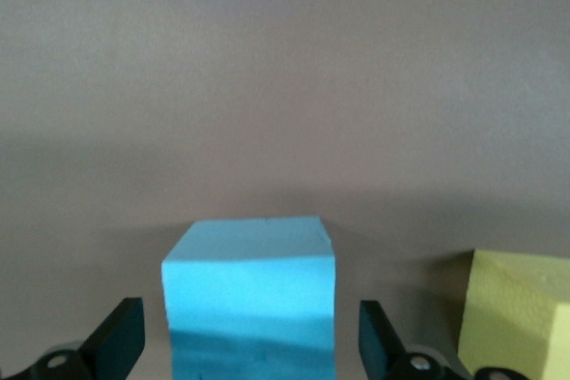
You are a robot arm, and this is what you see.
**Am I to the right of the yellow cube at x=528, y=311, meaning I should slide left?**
Nope.

